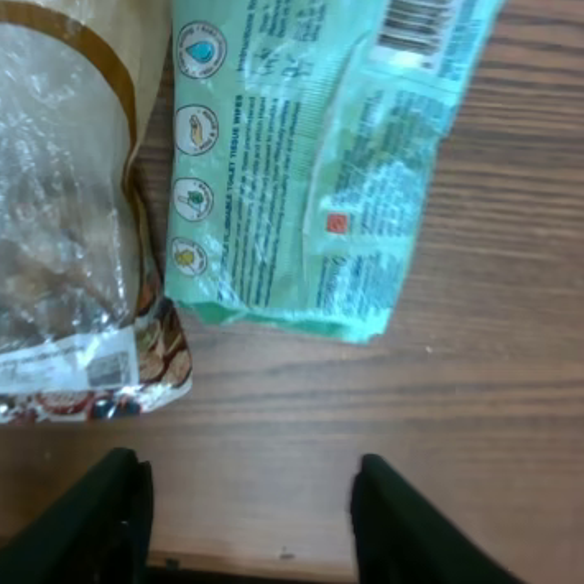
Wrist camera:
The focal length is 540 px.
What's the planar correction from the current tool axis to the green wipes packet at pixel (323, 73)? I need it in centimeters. 1.9 cm to the right; 6.2 cm up
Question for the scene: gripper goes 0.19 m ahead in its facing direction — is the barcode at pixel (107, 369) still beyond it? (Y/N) N
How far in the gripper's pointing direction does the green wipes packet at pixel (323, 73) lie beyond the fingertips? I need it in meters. 0.066 m
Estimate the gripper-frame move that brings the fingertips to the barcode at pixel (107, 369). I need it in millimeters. 48 mm to the left; 35 mm down; 84 mm forward
